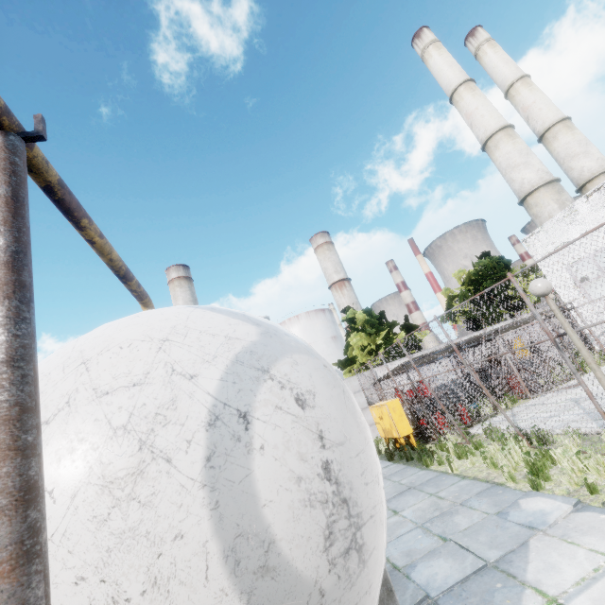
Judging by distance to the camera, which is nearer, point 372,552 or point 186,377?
point 186,377

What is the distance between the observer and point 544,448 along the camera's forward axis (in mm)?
7465

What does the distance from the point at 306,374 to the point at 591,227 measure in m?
21.0

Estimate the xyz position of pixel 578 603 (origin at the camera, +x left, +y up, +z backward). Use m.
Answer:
(-2.96, -3.23, -3.25)

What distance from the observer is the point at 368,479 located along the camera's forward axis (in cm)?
213

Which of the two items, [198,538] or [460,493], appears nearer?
[198,538]

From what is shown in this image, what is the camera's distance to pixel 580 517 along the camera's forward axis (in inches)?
179

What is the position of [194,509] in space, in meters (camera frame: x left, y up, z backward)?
(0.52, -0.98, -1.44)

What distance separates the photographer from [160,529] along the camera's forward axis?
137cm

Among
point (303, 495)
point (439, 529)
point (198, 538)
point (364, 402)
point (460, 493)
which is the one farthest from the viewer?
point (364, 402)

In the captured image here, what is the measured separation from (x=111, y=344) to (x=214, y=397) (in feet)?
2.85

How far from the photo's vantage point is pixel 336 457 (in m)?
1.94

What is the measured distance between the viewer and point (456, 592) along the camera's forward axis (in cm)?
403

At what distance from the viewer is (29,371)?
107 centimetres

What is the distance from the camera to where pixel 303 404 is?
2021mm

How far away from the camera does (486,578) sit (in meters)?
4.08

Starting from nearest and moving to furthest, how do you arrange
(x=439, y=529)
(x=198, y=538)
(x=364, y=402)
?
(x=198, y=538), (x=439, y=529), (x=364, y=402)

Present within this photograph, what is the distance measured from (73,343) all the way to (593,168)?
3715 cm

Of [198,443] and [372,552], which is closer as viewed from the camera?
[198,443]

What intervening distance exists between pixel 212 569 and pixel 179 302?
69190mm

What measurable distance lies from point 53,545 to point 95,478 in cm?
27

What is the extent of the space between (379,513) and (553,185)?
30.0 m

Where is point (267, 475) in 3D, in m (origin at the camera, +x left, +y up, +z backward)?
(0.19, -0.93, -1.63)
